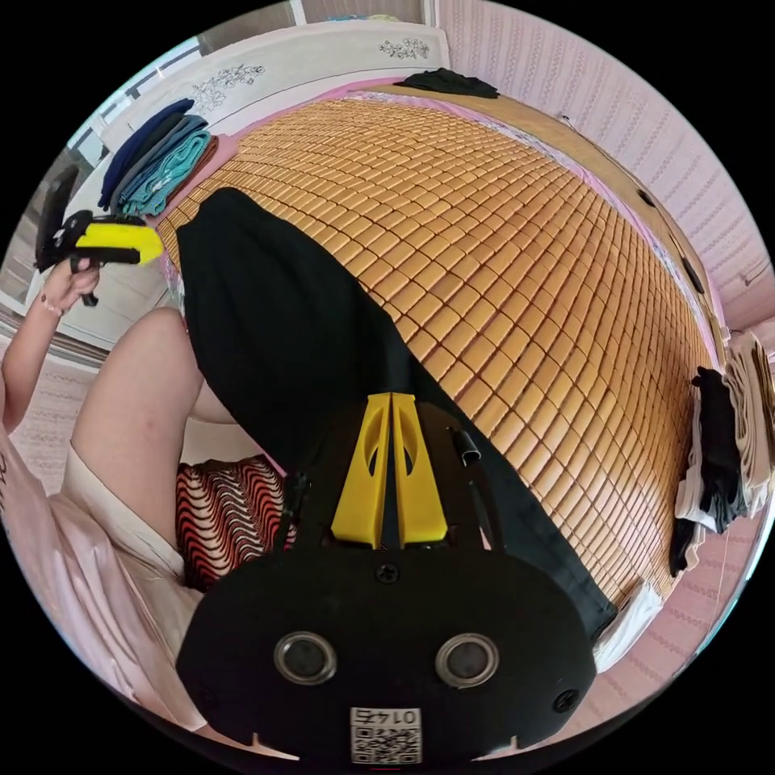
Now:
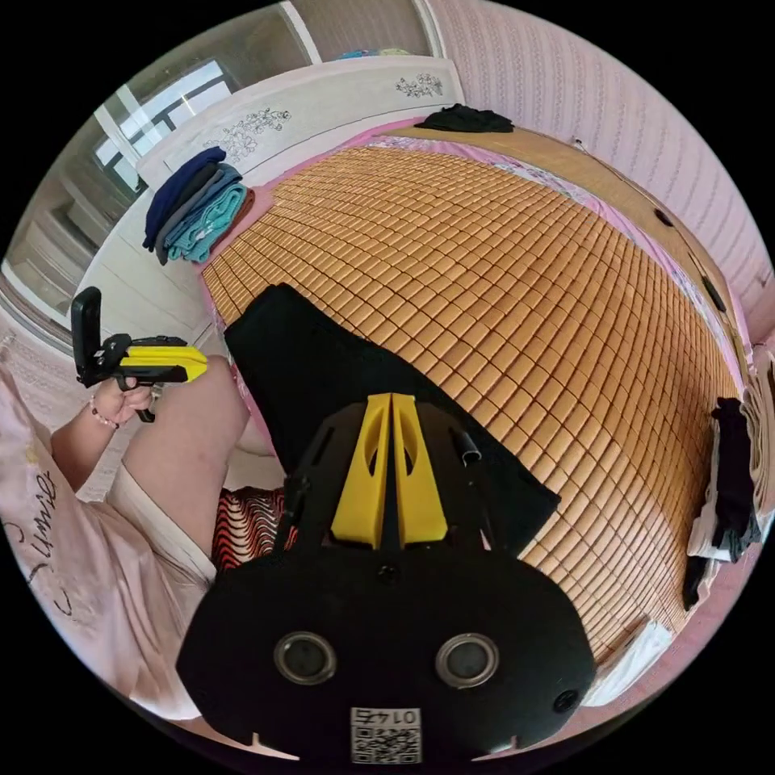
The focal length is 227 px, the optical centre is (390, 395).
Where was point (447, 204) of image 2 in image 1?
[429, 148]
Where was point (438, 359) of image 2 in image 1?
[425, 291]
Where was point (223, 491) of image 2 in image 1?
[180, 466]
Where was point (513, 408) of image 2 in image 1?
[509, 346]
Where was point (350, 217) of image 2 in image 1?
[323, 156]
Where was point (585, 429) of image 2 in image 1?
[583, 376]
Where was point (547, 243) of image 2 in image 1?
[533, 193]
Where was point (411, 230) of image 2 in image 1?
[390, 167]
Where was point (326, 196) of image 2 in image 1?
[296, 140]
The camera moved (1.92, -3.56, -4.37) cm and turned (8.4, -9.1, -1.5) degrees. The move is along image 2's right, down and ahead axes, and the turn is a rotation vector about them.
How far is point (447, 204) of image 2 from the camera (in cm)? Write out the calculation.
In image 1: (429, 148)
Lens distortion: too large to triangulate
Depth by eye ≈ 39.2 cm
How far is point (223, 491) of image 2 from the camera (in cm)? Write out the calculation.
In image 1: (180, 466)
Lens distortion: too large to triangulate
Depth by eye ≈ 34.0 cm
